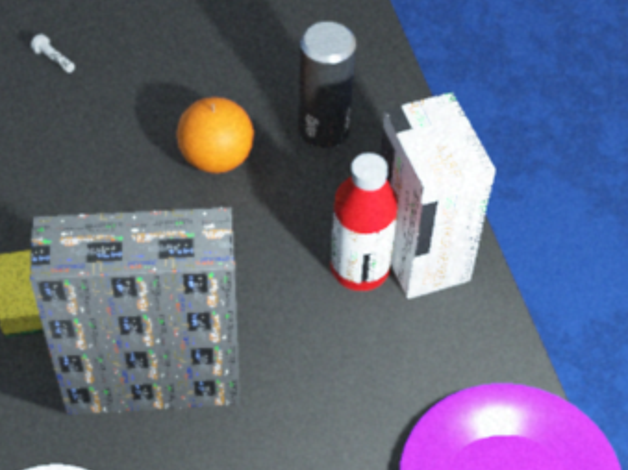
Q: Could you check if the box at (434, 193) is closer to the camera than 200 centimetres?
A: Yes
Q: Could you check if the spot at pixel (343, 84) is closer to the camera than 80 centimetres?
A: No
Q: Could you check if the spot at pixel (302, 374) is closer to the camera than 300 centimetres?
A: Yes
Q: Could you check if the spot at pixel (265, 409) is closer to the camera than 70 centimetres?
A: No
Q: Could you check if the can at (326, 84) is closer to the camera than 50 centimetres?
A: No
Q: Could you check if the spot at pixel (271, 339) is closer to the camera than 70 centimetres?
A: No
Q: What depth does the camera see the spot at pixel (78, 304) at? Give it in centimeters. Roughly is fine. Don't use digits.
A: One hundred three centimetres
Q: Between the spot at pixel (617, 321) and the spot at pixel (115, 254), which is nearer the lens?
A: The spot at pixel (115, 254)
